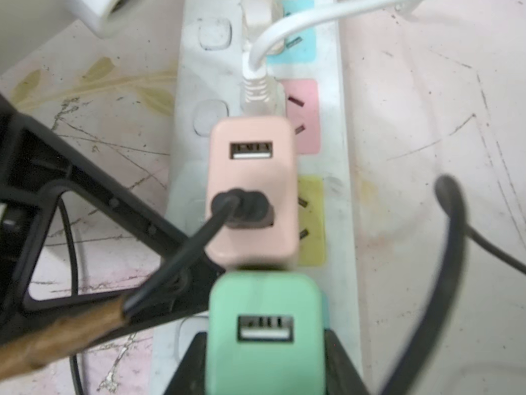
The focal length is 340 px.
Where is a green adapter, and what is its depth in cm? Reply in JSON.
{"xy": [267, 352], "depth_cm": 7.6}
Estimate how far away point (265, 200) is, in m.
0.082
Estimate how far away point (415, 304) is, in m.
0.150
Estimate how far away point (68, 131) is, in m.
0.188
